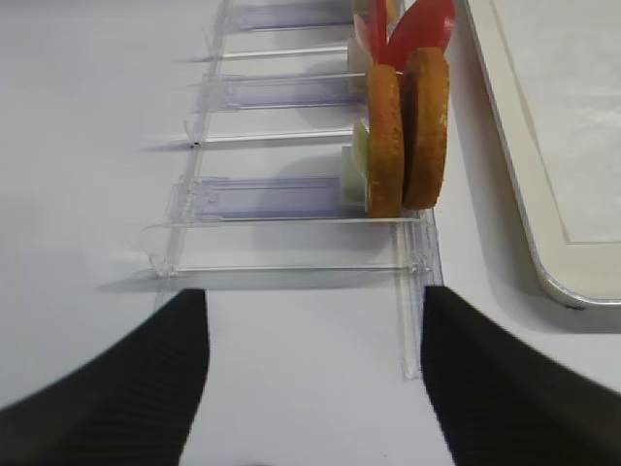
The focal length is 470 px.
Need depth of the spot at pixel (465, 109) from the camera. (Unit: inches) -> 15.2 in, roughly.
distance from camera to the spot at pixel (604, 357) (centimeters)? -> Looks like 26.9 cm.
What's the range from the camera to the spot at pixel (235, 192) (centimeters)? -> About 35.7 cm from the camera.
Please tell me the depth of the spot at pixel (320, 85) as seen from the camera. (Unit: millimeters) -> Somewhere near 417 mm.
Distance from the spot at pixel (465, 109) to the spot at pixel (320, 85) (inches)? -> That's roughly 4.9 in.
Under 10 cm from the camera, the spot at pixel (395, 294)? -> no
